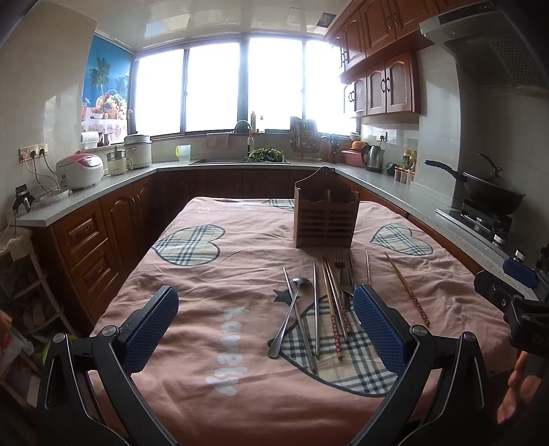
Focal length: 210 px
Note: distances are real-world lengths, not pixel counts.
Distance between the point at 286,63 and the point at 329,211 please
222.4 cm
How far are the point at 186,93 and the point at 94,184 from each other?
151.3 cm
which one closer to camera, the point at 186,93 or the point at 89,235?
the point at 89,235
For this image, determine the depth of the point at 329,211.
45.7 cm
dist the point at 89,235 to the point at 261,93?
206.1 cm
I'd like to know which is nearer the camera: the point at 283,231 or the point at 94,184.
the point at 283,231
